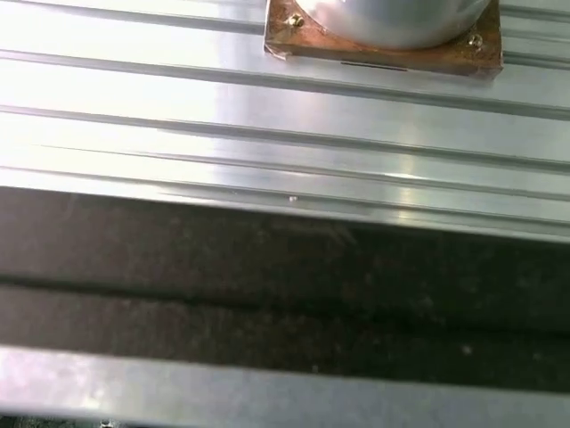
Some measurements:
Operator: What depth would a depth sensor at the camera report for the spot at <362, 185>?
[A] 4.8 inches [B] 8.5 inches [C] 2.7 inches
Robot: B
Operator: Please give distance of the spot at <227, 90> from the spot at <351, 177>.
[A] 7.5 inches [B] 3.8 inches
Robot: B
Operator: Can you tell how far the spot at <269, 149> is from the camera?
[A] 8.6 inches [B] 17.7 inches
Robot: A
Operator: What's the distance to the spot at <509, 29> from the camera position?
[A] 5.2 inches [B] 9.6 inches [C] 17.8 inches [D] 33.0 inches
Robot: B
Operator: Find the depth of the spot at <362, 183>.
[A] 18.1 inches [B] 8.5 inches [C] 1.9 inches [D] 4.0 inches
Robot: B
Operator: How far away from the viewer does the spot at <351, 177> sit?
[A] 8.5 inches [B] 4.2 inches
Robot: A
Operator: camera to the spot at <199, 61> distance pls
[A] 9.0 inches [B] 20.2 inches [C] 13.5 inches
Robot: A
Operator: If you stretched a string from the spot at <362, 183> straight to the spot at <509, 29>, how long would it be?
[A] 11.9 inches [B] 6.3 inches
Robot: B
